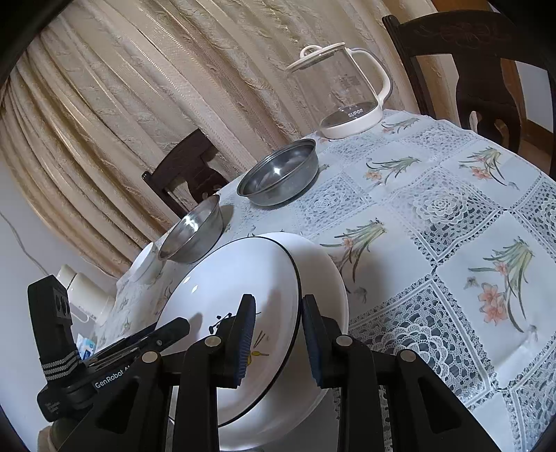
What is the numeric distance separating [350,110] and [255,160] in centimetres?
37.1

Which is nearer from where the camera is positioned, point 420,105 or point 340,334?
point 340,334

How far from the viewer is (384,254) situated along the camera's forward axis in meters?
0.17

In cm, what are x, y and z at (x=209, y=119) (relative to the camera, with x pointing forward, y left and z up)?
(57.1, 22.5, 39.7)

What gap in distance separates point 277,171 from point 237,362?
336 millimetres

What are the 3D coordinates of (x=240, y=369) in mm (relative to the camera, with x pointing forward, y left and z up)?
(69, 15, -46)

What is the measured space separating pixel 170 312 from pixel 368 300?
0.20 m

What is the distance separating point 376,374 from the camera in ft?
0.20

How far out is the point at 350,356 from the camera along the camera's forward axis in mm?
67

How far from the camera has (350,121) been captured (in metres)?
0.35

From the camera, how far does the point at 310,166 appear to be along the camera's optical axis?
10.69 inches

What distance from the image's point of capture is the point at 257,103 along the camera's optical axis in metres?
0.61

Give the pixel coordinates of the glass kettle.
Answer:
(339,90)

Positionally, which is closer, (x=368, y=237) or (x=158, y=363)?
(x=158, y=363)

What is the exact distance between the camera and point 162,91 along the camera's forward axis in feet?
1.87

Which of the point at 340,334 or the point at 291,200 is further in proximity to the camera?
the point at 291,200

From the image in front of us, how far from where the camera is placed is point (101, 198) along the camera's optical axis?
2.331 feet

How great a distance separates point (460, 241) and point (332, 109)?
0.44 metres
